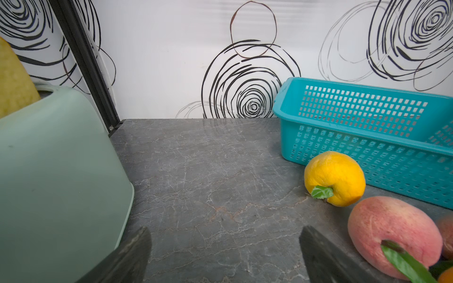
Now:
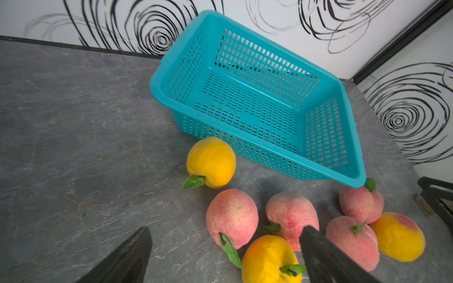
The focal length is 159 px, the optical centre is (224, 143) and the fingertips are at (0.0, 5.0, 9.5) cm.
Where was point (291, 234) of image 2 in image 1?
out of view
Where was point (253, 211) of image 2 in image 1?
[425, 215]
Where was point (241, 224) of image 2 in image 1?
[417, 223]
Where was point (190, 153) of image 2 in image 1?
[310, 166]
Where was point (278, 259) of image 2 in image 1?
out of view
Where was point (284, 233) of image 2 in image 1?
out of view
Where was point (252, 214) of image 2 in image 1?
[425, 216]
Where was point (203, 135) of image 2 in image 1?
[314, 155]
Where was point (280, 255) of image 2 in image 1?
out of view
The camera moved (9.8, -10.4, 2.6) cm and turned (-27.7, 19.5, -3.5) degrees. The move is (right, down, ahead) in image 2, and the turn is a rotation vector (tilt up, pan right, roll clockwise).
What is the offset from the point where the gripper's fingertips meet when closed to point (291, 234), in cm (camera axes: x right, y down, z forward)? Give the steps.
Match in image 1: out of view, so can't triangulate
Estimated depth ≈ 22.7 cm
Right of the camera ≈ 9.5 cm
Down from the camera ≈ 12.3 cm
Offset = (right, down, depth) - fingertips = (9.5, 12.3, 22.7) - (0.0, 5.0, 9.5) = (9.5, 7.3, 13.2) cm
Between the fingers? no
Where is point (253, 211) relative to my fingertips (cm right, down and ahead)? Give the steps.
Match in image 1: (425, 215)
Lens distortion: small
With the camera's turn undone = (425, 215) rotated by (27.7, -19.5, 3.5) degrees = (314, 133)
Parallax in y = 133 - 211 = -78 px
Pixels from centre = 133 - 143 = -10 px
Depth = (focal length * move down - pixels from centre * move ahead) / parallax = (159 * (-10.4) - (-10) * 2.6) / (-78) = (-1653.6 - (-26)) / (-78) = -1627.6 / (-78) = 20.9 cm
Right of the camera ≈ 3.8 cm
Down from the camera ≈ 8.4 cm
Offset = (right, down, depth) - fingertips = (3.8, 8.4, 20.9) - (0.0, 5.0, 9.5) = (3.8, 3.4, 11.4) cm
Between the fingers? no
